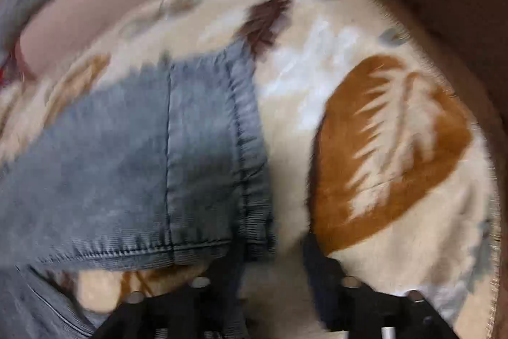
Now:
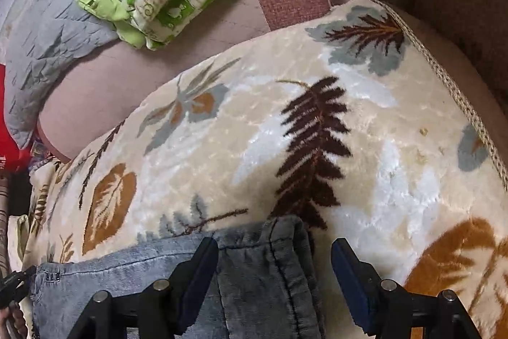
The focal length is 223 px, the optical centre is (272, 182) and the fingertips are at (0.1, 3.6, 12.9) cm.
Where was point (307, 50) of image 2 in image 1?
out of view
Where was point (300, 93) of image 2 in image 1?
[260, 3]
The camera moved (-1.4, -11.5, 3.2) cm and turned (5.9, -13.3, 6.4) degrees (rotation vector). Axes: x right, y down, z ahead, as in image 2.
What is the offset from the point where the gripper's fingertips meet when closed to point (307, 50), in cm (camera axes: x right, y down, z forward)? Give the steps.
Same point in image 1: out of view, so can't triangulate
Estimated depth ~ 21.8 cm
Right of the camera ~ 3.9 cm
Down from the camera ~ -14.8 cm
Offset = (right, down, depth) - fingertips = (3.9, -14.8, 21.8) - (0.1, 3.6, 12.9) = (3.8, -18.4, 8.9) cm
Between the fingers? no
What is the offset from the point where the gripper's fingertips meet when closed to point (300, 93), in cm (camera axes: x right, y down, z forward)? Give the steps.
Same point in image 1: (260, 3)
Lens distortion: too large to triangulate
Estimated depth ~ 19.7 cm
Right of the camera ~ 2.6 cm
Down from the camera ~ -8.3 cm
Offset = (right, down, depth) - fingertips = (2.6, -8.3, 19.7) - (0.1, 3.6, 12.9) = (2.5, -11.9, 6.8) cm
Between the fingers? no
